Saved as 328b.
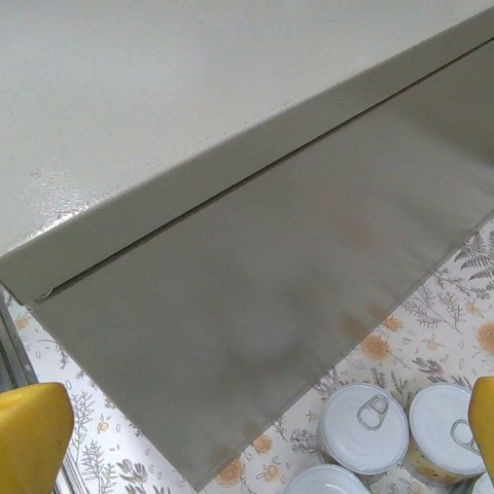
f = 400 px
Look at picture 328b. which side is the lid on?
right
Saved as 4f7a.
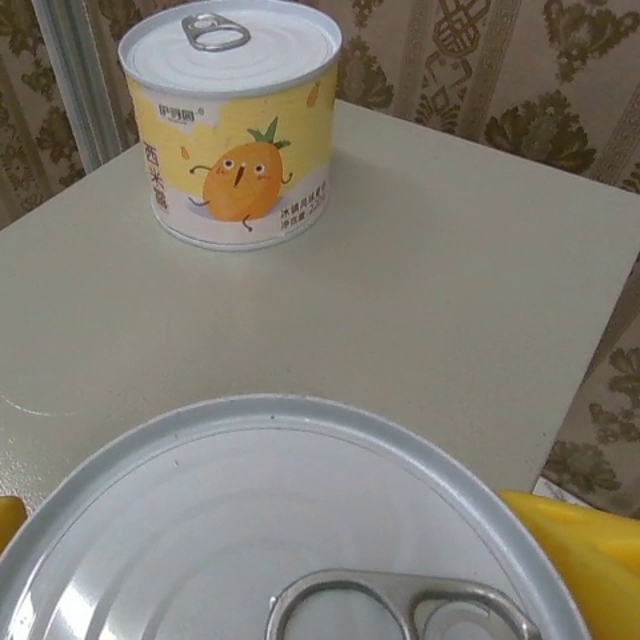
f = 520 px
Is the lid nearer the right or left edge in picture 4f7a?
left
